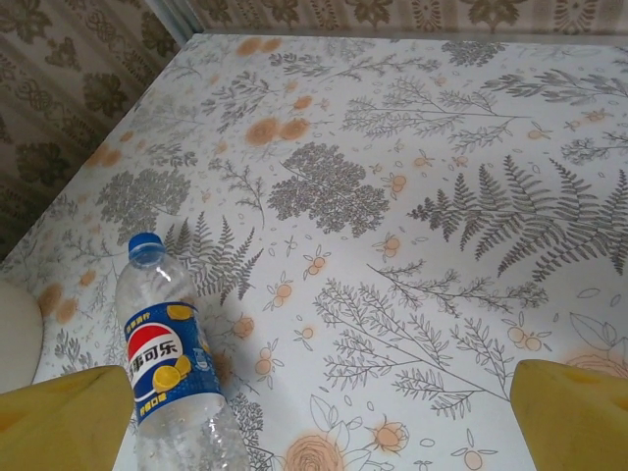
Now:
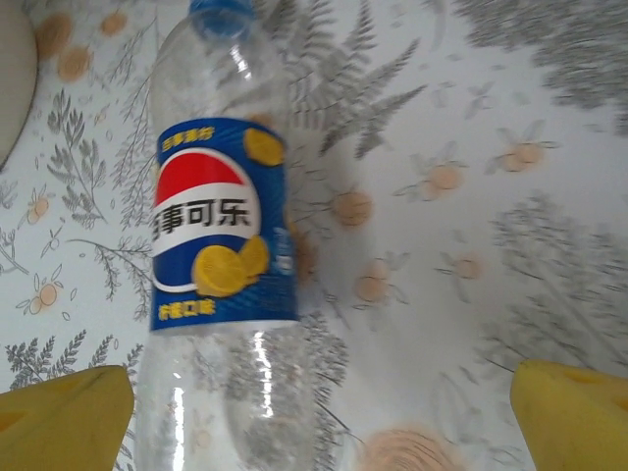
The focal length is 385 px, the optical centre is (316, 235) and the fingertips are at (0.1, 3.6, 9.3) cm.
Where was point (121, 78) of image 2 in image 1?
[98, 308]
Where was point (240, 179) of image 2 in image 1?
[168, 330]
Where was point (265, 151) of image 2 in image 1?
[180, 313]
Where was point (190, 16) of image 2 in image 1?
[130, 261]
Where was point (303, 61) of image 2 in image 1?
[200, 259]
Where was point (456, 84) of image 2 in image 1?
[277, 242]
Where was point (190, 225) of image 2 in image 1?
[147, 362]
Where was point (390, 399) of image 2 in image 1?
[289, 424]
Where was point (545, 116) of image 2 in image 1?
[320, 242]
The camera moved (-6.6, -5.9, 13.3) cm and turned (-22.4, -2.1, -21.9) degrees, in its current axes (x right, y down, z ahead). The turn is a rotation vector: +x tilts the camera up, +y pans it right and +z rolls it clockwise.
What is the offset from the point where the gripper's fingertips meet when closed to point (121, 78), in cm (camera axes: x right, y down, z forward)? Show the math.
Match in image 1: (98, 308)
Lens distortion: small
Without the rotation = (98, 308) rotated by (22.4, 2.1, 21.9) degrees = (124, 72)
Shift in y = 72 − 78 = -6 px, too small to triangulate
Estimated depth ≈ 24.7 cm
Right of the camera ≈ -12.7 cm
Down from the camera ≈ -10.2 cm
Offset = (right, down, depth) − fingertips = (-12.7, -10.2, 24.7) − (0.1, 3.6, 9.3) = (-12.8, -13.8, 15.4) cm
Is that point where the fingertips would close? no
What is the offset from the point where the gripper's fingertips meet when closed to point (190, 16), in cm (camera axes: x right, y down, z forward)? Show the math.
Match in image 1: (130, 261)
Lens distortion: small, but the point shifts too little to triangulate reliably
Estimated depth ≈ 17.4 cm
Right of the camera = (x − centre x) × depth ÷ focal length = (190 − 316) × 17.4 ÷ 385 = -5.7 cm
Down from the camera = (y − centre y) × depth ÷ focal length = (16 − 235) × 17.4 ÷ 385 = -9.9 cm
Offset = (right, down, depth) − fingertips = (-5.7, -9.9, 17.4) − (0.1, 3.6, 9.3) = (-5.8, -13.5, 8.1) cm
Is that point where the fingertips would close? no
